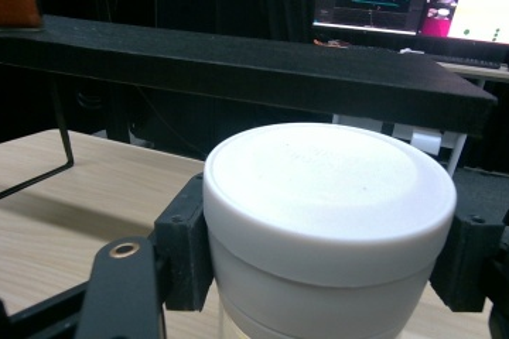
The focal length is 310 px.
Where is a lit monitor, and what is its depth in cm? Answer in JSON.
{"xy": [444, 19], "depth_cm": 151.2}
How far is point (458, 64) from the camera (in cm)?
137.0
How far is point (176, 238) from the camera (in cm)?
6.9
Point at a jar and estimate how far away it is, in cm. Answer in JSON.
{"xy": [328, 228], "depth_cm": 5.6}
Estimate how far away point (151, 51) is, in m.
0.16
